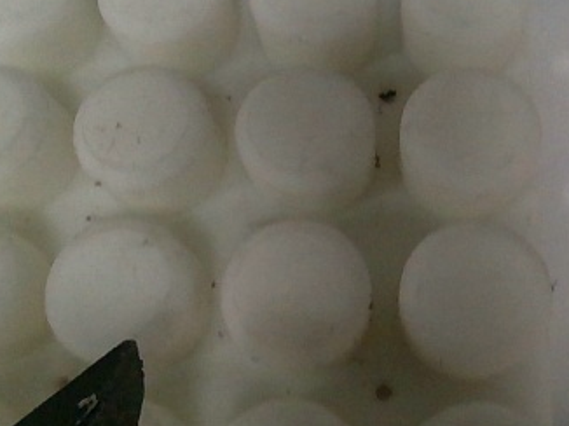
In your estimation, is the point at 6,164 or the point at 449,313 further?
the point at 6,164

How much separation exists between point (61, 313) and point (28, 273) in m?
0.013

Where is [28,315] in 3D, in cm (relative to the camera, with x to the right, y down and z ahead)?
(-4.8, 1.9, 13.7)

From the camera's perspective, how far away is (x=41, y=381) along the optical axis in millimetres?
137

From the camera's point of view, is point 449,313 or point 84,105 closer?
point 449,313

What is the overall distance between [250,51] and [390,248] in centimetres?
5.7

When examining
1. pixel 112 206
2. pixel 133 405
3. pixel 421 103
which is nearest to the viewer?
pixel 133 405

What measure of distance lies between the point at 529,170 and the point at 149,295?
2.88 inches

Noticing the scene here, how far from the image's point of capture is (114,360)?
9.6 cm

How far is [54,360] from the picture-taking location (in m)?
0.138

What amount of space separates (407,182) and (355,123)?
0.051ft

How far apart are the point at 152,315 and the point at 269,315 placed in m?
0.023

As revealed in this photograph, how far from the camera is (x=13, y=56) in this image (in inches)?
6.12

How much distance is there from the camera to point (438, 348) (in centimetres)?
11.4

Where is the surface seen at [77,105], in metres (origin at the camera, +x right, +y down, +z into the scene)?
(-0.046, -0.024, 0.159)

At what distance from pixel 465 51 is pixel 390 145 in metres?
0.024

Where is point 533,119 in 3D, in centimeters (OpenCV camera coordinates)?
(4.5, -1.7, 12.3)

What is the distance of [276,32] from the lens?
0.144m

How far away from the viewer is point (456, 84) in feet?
0.418

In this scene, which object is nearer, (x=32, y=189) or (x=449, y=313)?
(x=449, y=313)

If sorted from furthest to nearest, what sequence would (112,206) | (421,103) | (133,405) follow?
1. (112,206)
2. (421,103)
3. (133,405)

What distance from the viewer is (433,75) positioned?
12.9 centimetres

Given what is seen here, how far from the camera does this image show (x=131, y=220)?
13.9 centimetres
